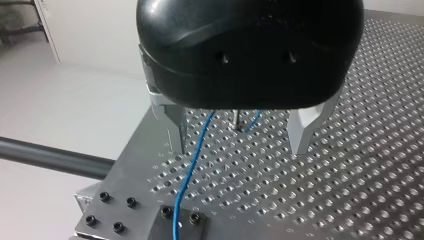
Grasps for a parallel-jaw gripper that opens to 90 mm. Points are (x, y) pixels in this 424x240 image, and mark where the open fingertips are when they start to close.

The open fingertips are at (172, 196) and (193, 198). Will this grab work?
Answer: Yes

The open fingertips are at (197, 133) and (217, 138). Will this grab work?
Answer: No

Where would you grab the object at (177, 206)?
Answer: [[180, 174], [202, 180]]

